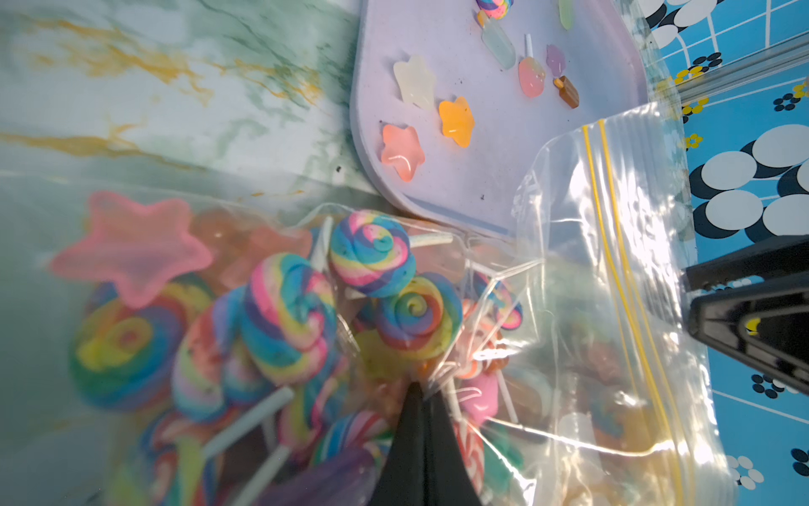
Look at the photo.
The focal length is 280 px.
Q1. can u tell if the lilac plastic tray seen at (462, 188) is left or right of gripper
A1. Right

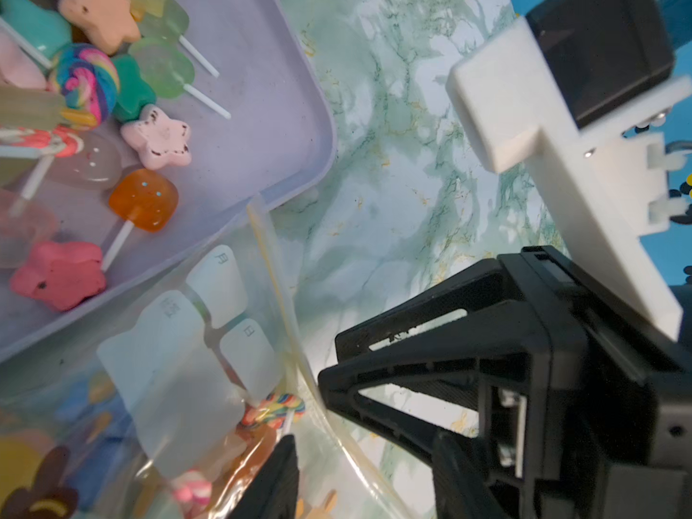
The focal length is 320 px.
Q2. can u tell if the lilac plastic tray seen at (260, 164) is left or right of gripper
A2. Left

